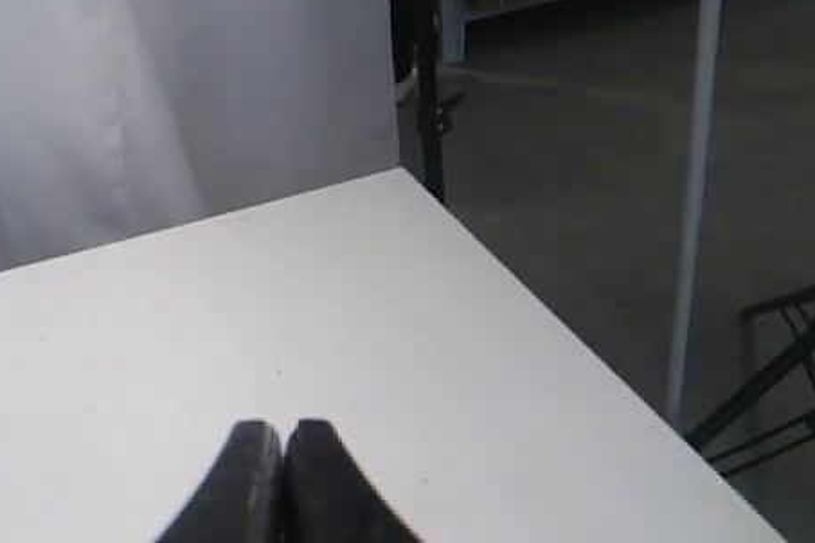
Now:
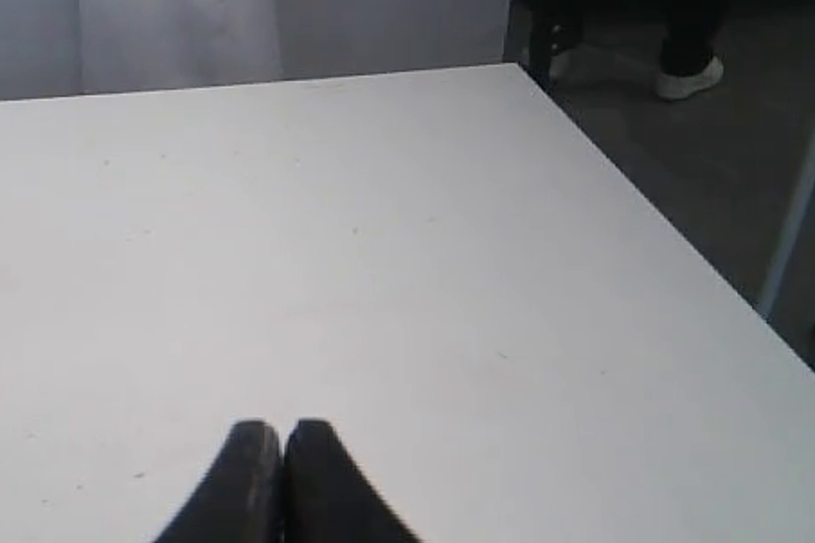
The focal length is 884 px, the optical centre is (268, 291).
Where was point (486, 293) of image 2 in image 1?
[396, 417]
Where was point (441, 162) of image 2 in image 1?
[343, 285]
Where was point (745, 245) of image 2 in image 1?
[662, 246]
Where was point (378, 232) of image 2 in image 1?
[294, 370]
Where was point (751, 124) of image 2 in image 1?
[647, 127]
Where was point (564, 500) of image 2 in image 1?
out of view
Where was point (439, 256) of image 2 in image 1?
[351, 384]
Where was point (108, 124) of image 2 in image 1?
[35, 299]
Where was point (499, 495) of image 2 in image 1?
out of view
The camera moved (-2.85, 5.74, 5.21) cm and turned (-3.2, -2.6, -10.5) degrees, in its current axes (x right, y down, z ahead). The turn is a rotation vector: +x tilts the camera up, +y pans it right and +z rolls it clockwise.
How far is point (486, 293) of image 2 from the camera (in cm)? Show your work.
Match in image 1: (396, 417)
Lens distortion: small
With the camera's turn undone = (396, 417) rotated by (3.2, 2.6, 10.5) degrees = (415, 393)
Disparity in y = 393 − 293 = 100 px
Pixels from centre = 393 − 291 = 102 px
Depth = (focal length × move down − pixels from centre × move ahead) ÷ disparity = (884 × 5.74 − 102 × 5.21) ÷ 100 = (5074.16 − 531.42) ÷ 100 = 4542.74 ÷ 100 = 45.4 cm
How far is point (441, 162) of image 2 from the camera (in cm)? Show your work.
Match in image 1: (343, 285)
Lens distortion: small
With the camera's turn undone = (343, 285) rotated by (3.2, 2.6, 10.5) degrees = (388, 253)
Disparity in y = 253 − 162 = 91 px
Pixels from centre = 253 − 291 = -38 px
Depth = (focal length × move down − pixels from centre × move ahead) ÷ disparity = (884 × 5.74 − (-38) × 5.21) ÷ 91 = (5074.16 − (-197.98)) ÷ 91 = 5272.14 ÷ 91 = 57.9 cm
